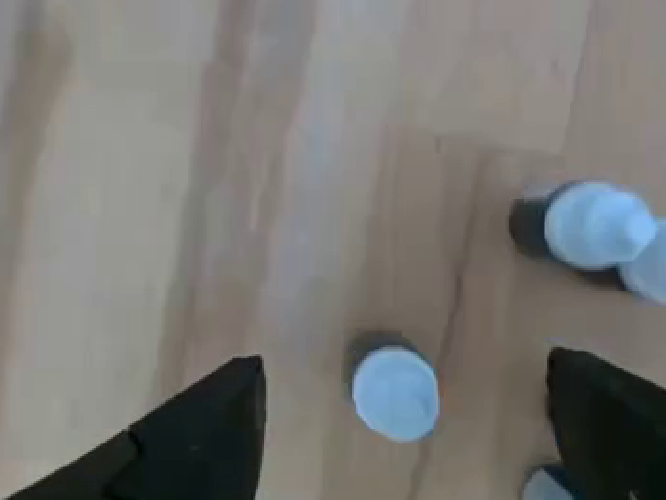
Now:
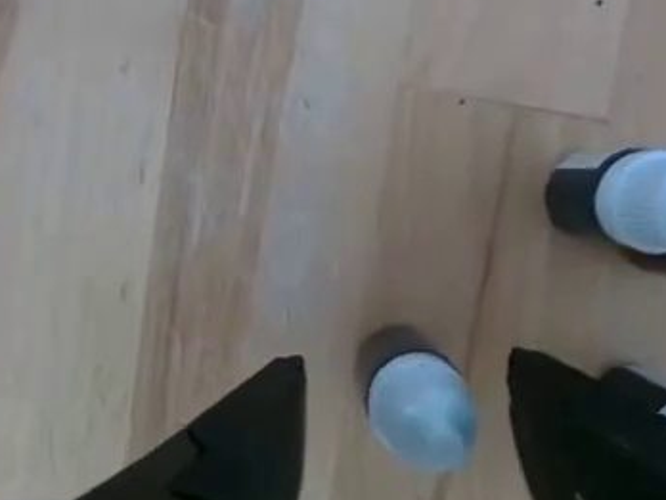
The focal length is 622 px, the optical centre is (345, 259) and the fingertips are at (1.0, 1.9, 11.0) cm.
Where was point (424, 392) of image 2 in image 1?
[401, 381]
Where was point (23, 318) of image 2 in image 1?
[63, 318]
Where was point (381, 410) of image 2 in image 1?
[363, 396]
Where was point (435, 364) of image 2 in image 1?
[409, 357]
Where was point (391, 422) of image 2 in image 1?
[372, 404]
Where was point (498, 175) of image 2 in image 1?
[468, 201]
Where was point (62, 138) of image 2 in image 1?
[103, 165]
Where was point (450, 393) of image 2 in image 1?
[423, 382]
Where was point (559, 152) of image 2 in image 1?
[520, 184]
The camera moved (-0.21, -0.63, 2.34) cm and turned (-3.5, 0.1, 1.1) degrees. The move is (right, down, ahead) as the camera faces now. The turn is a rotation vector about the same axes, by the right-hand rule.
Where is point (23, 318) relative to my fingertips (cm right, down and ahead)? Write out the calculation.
In image 1: (63, 318)
Lens distortion: small
With the camera's turn undone = (63, 318) rotated by (3.5, -0.1, -1.1) degrees = (64, 285)
Shift in x = 64 - 23 = 41 px
Pixels from centre = 64 - 345 = -281 px
Depth = (focal length · move right - pixels from centre · move ahead) / shift = (622 · (-0.21) - (-281) · 2.34) / 41 = (-130.62 - (-657.54)) / 41 = 526.92 / 41 = 12.9 cm
Right of the camera = (x - centre x) · depth / focal length = (23 - 345) · 12.9 / 622 = -6.7 cm
Down from the camera = (y - centre y) · depth / focal length = (318 - 259) · 12.9 / 622 = 1.2 cm
Offset = (right, down, depth) - fingertips = (-6.7, 1.2, 12.9) - (1.0, 1.9, 11.0) = (-7.7, -0.7, 1.9) cm
Would closing now pinch that exact spot? no
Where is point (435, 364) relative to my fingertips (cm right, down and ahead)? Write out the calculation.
In image 1: (409, 357)
Lens distortion: small
With the camera's turn undone = (409, 357) rotated by (3.5, -0.1, -1.1) degrees = (409, 317)
Shift in y = 317 - 364 = -47 px
Pixels from centre = 317 - 259 = 58 px
Depth = (focal length · move down - pixels from centre · move ahead) / shift = (622 · (-0.63) - 58 · 2.34) / (-47) = (-391.86 - 135.72) / (-47) = -527.58 / (-47) = 11.2 cm
Right of the camera = (x - centre x) · depth / focal length = (435 - 345) · 11.2 / 622 = 1.6 cm
Down from the camera = (y - centre y) · depth / focal length = (364 - 259) · 11.2 / 622 = 1.9 cm
Offset = (right, down, depth) - fingertips = (1.6, 1.9, 11.2) - (1.0, 1.9, 11.0) = (0.6, 0.0, 0.2) cm
Would closing now pinch that exact spot? yes
